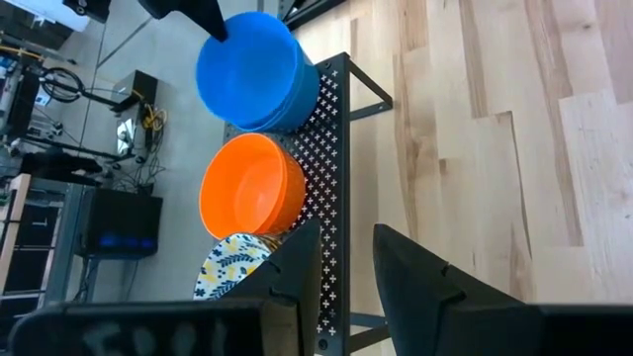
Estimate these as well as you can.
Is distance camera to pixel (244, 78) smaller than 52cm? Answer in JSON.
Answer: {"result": true}
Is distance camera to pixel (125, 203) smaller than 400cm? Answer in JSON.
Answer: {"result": true}
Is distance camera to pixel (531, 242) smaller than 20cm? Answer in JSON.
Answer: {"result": false}
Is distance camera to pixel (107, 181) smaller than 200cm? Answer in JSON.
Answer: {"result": false}
